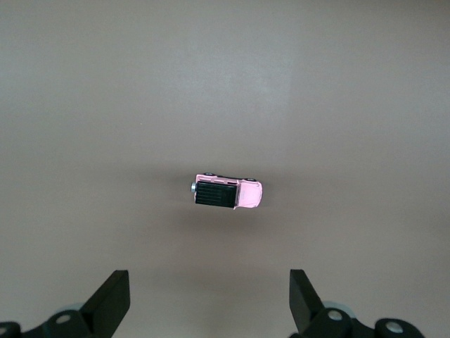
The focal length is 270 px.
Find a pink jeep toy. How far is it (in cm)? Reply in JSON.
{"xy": [213, 189], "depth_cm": 48.3}
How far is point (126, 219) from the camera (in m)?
0.55
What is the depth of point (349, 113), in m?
0.51
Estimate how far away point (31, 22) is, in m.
0.48
